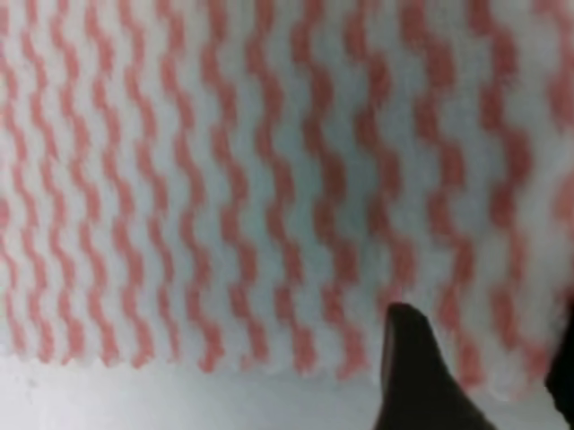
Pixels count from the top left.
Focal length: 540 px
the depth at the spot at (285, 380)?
14.1 cm
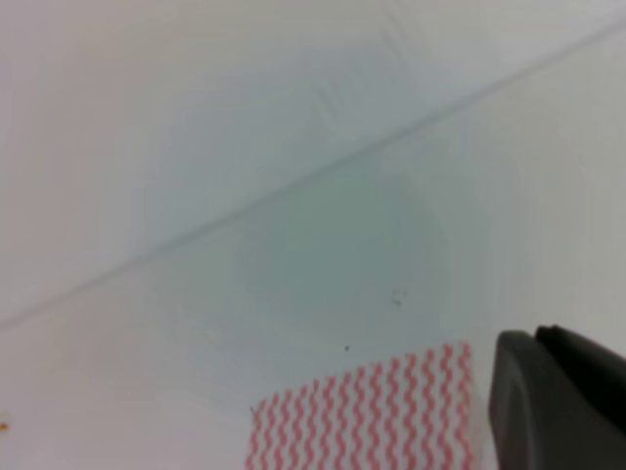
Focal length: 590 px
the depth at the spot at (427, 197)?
58.1 cm
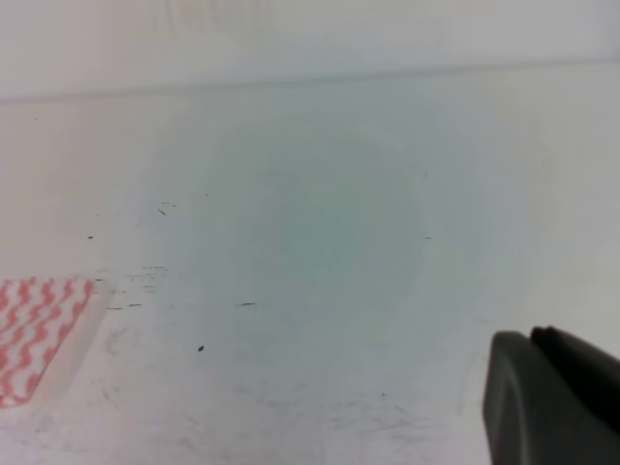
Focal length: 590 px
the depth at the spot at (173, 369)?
32.7 cm
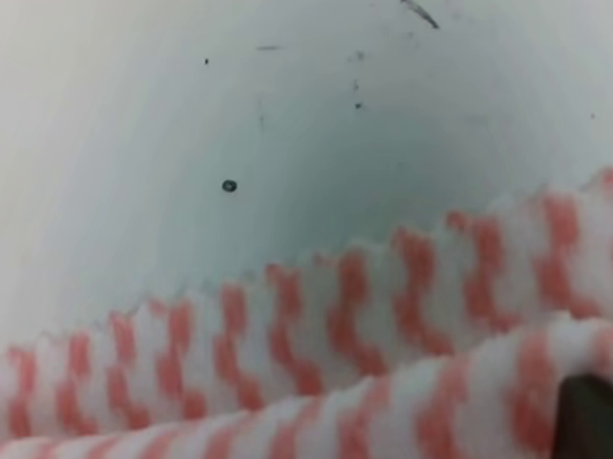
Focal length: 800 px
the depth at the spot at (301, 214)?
18.5 cm
